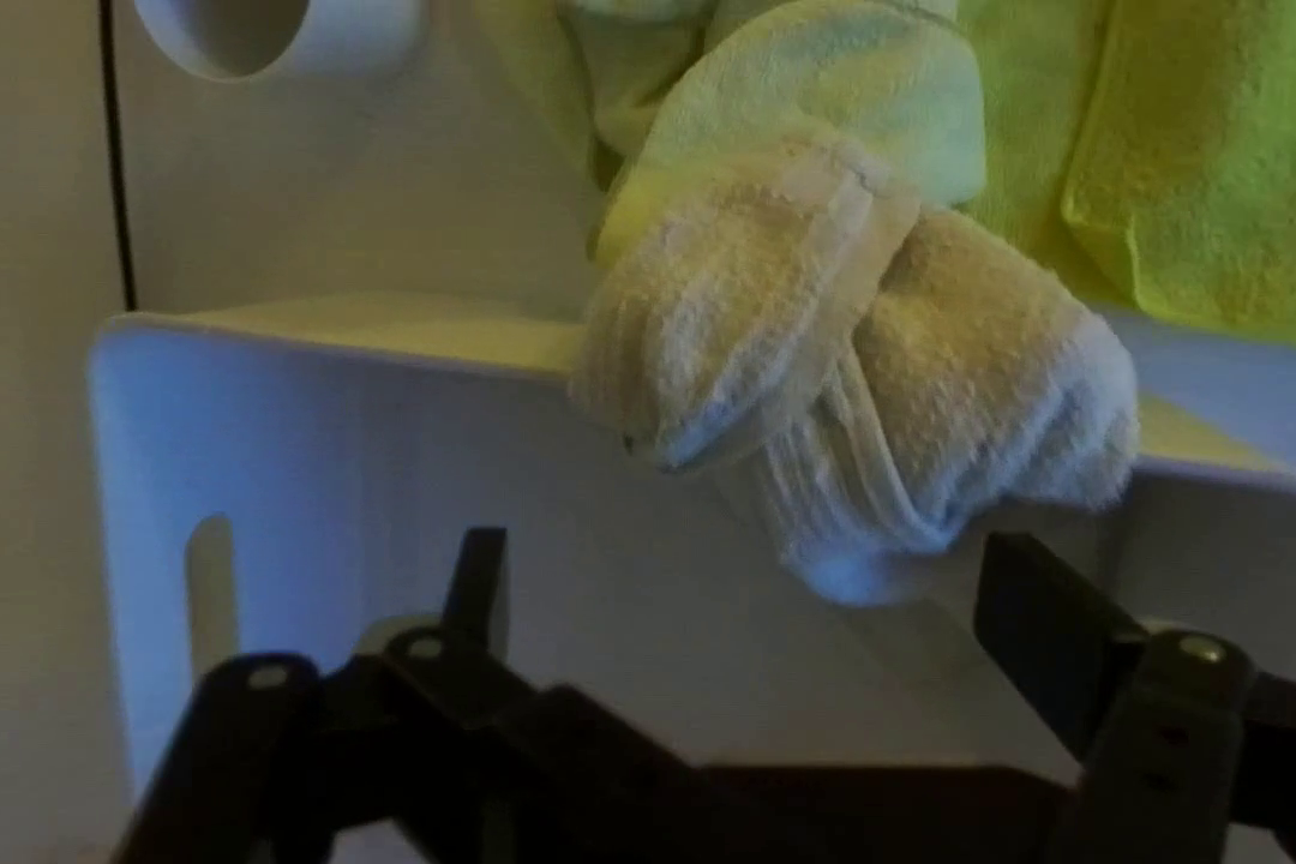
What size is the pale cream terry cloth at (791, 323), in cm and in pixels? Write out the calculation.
True span ≈ 12.0 cm
Endpoints: (656, 219), (1019, 499)
Span in the image = √((1019 - 656)² + (499 - 219)²) = 458 px
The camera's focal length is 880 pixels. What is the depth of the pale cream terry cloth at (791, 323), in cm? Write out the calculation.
Depth = focal length · true span / span in the image = 880 · 12.0 / 458 = 23.1 cm
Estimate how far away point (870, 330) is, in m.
0.228
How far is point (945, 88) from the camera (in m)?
0.295
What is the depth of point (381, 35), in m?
0.355
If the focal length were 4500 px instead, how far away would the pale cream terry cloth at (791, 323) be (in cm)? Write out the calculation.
Depth = focal length · true span / span in the image = 4500 · 12.0 / 458 = 117.9 cm
